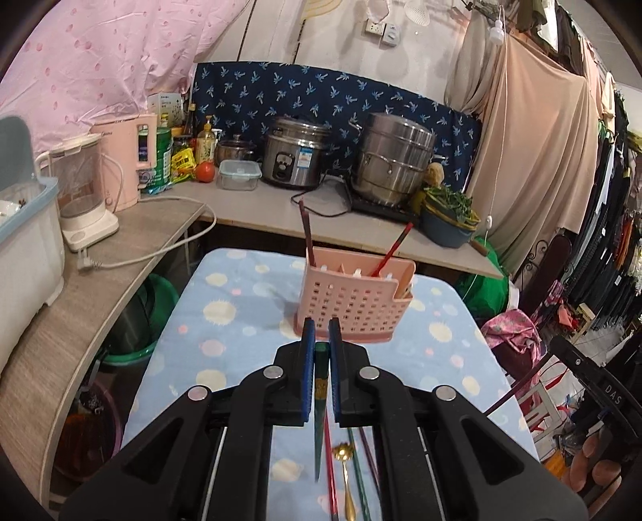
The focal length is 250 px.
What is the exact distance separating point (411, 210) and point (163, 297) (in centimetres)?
91.3

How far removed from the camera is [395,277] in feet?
1.404

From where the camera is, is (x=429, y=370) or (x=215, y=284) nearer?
(x=429, y=370)

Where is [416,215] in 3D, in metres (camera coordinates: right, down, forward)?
(0.358, -0.171, 0.880)

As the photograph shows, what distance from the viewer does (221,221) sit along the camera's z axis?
24.45 inches

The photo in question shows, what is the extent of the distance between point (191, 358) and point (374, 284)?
0.301m

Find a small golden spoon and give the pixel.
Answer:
[344,473]

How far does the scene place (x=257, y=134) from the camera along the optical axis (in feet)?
3.435

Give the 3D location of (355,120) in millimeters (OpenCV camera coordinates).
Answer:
(155, -638, 993)

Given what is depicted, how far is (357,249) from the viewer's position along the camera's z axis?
0.693m

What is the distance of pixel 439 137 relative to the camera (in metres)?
1.011

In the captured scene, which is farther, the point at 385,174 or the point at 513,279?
the point at 513,279

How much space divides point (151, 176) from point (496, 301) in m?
1.432

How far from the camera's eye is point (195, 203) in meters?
0.595

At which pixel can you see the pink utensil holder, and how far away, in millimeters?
(352, 309), 378 millimeters

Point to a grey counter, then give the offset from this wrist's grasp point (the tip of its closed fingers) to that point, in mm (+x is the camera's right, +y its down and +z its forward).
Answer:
(257, 200), offset (-205, -223, 623)

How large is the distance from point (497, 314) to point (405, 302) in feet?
2.910

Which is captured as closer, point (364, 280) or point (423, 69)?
point (364, 280)

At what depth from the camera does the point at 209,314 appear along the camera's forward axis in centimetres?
40.3

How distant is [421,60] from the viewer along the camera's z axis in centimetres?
88.6
